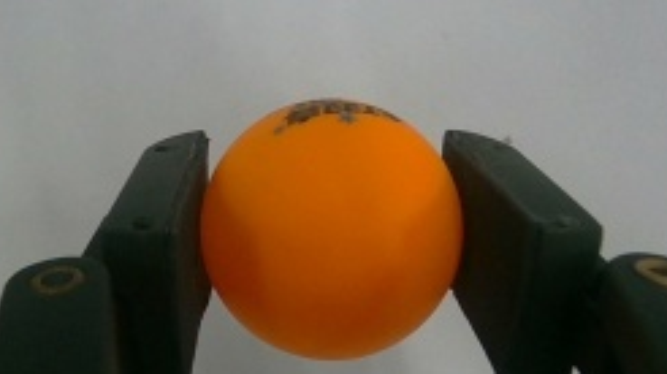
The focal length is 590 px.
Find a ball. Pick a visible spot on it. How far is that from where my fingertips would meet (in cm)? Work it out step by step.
Where the fingertips would meet: at (330, 226), depth ~ 11.2 cm
Ball: at (329, 210), depth ~ 8.7 cm
Ahead = object depth - fingertip depth = 8.7 - 11.2 = -2.5 cm
Right of the fingertips ~ -0.2 cm
Down from the fingertips ~ -0.4 cm
Straight-line distance = sqrt(ahead**2 + right**2 + down**2) = sqrt((-2.5)**2 + (-0.2)**2 + (-0.4)**2) = 2.5 cm
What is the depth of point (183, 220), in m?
0.083
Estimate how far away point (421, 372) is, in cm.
16.7
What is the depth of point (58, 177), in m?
0.173
